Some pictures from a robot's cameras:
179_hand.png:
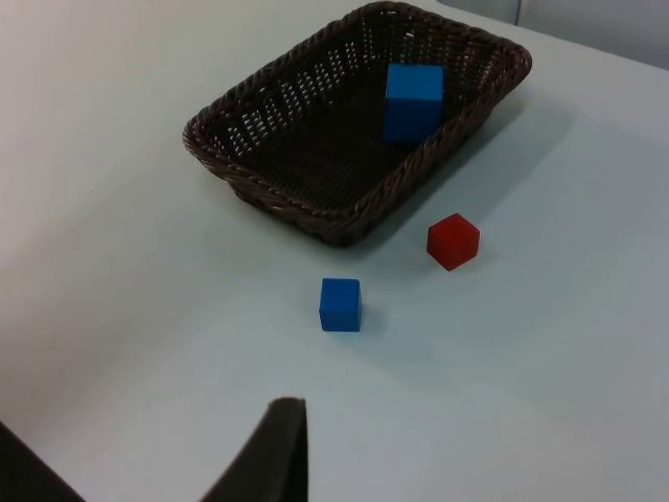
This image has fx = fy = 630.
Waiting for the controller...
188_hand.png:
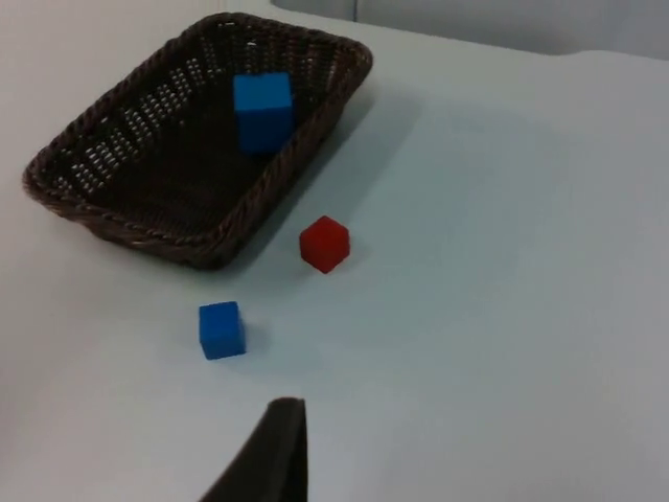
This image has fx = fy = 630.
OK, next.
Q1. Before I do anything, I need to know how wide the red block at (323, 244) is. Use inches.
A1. 1.6 in or so.

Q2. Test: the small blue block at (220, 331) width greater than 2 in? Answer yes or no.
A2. no

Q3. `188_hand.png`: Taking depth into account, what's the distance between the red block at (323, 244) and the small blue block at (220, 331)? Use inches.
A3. Straight line: 4.3 in.

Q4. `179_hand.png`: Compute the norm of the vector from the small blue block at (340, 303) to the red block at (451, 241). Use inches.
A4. My estimate is 4.2 in.

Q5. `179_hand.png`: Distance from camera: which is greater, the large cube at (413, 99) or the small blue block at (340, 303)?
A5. It's the large cube.

